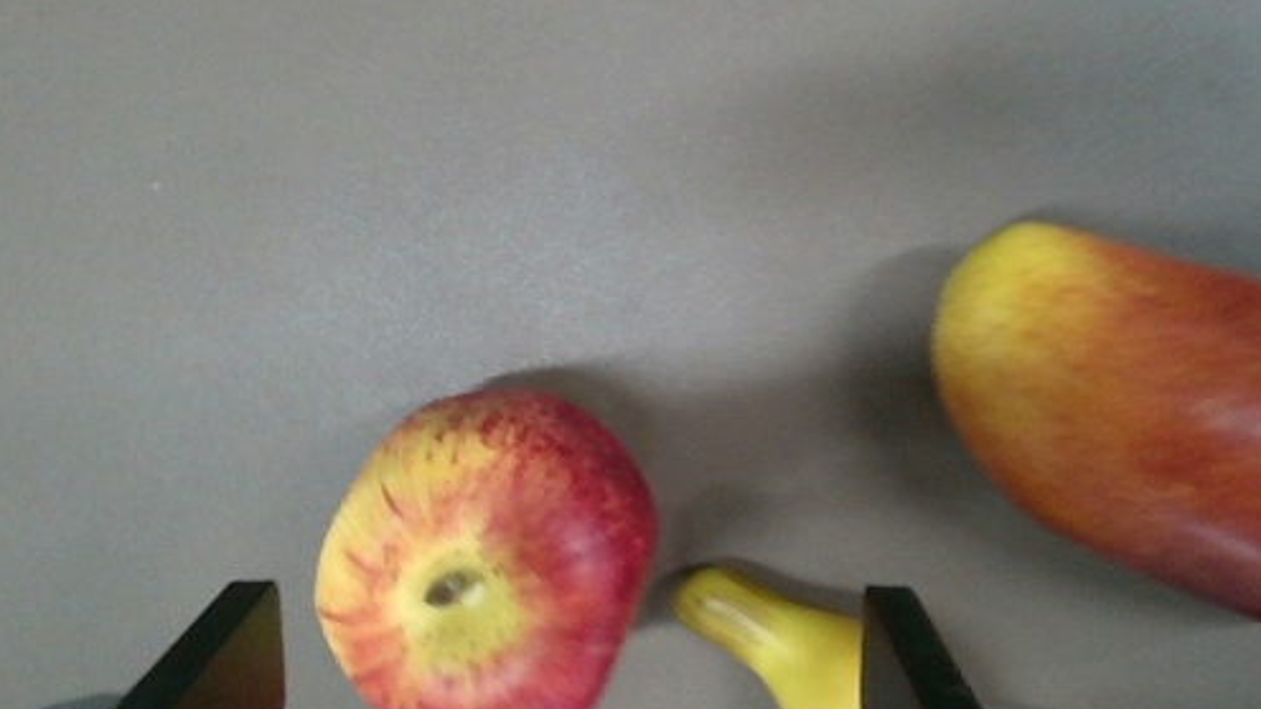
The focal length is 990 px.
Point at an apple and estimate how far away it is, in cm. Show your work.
Pixel: (489, 565)
Opposite edges: (346, 497), (624, 636)
Apparent size = √((624 - 346)² + (636 - 497)²) = 311 px
Real size ≈ 6.2 cm
Distance from the camera = focal length · real size / apparent size = 990 · 6.2 / 311 = 19.7 cm
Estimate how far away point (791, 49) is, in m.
0.238
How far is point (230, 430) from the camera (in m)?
0.265
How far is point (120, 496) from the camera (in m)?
0.271
